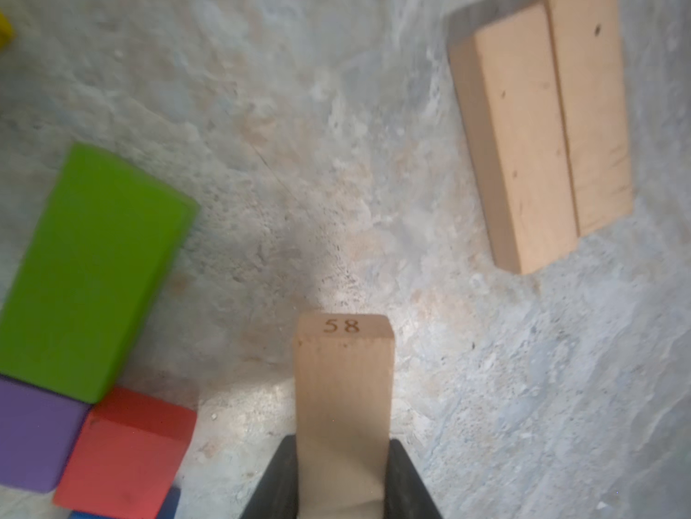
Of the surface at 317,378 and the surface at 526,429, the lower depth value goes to the surface at 317,378.
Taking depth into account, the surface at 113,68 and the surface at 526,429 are 20.6 centimeters apart.
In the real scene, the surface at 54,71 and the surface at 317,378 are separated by 10.2 centimeters, point to point.
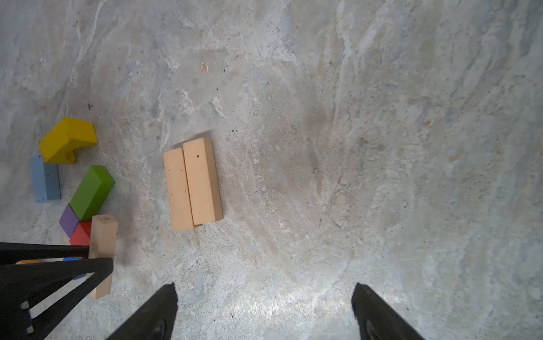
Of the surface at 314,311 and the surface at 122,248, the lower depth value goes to the surface at 314,311.
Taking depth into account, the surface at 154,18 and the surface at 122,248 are 25.2 centimeters apart.
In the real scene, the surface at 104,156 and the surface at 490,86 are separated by 37.2 centimeters, point to point.
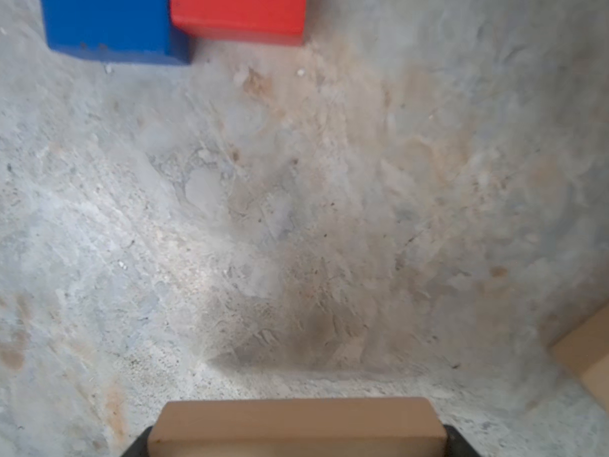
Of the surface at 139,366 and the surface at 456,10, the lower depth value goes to the surface at 456,10.
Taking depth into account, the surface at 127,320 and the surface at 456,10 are 13.2 centimeters apart.
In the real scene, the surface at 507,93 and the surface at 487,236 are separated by 3.9 centimeters, point to point.
